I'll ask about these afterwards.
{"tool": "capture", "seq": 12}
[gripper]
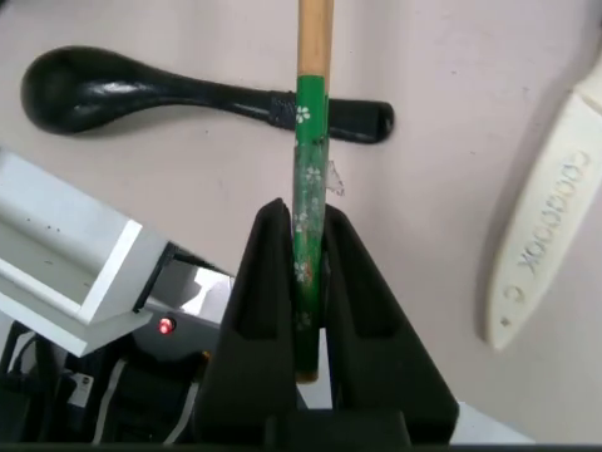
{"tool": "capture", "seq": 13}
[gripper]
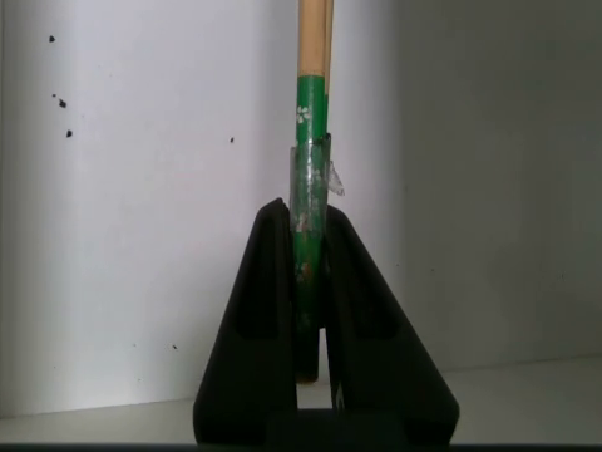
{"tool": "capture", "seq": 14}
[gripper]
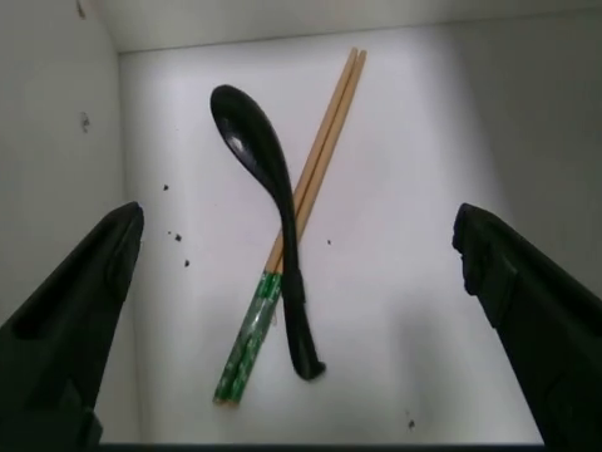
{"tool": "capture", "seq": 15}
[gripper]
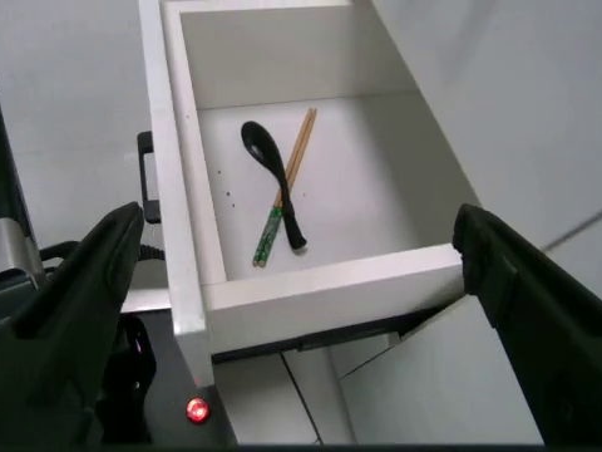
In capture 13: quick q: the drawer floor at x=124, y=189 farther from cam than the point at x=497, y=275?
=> No.
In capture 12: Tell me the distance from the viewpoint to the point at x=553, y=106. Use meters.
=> 0.193 meters.
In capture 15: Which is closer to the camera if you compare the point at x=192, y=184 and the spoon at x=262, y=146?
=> The point at x=192, y=184.
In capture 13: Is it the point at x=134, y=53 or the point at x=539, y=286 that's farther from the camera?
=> The point at x=539, y=286.
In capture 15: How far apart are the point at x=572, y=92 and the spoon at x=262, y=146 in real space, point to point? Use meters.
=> 0.335 meters.
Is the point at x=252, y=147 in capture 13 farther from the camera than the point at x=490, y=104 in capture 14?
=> No.
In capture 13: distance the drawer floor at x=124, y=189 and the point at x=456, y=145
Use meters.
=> 0.188 meters.
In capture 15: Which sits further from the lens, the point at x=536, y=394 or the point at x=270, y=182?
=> The point at x=270, y=182.
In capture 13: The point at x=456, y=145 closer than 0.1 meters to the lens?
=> No.
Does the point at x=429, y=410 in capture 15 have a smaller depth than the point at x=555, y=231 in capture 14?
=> No.
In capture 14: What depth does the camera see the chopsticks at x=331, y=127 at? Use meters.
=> 0.248 meters.
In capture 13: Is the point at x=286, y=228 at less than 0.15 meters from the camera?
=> Yes.
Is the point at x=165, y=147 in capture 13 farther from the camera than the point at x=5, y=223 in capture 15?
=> No.
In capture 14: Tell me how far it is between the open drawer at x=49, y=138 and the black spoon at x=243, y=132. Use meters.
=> 0.113 meters.
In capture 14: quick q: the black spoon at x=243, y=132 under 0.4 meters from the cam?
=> Yes.
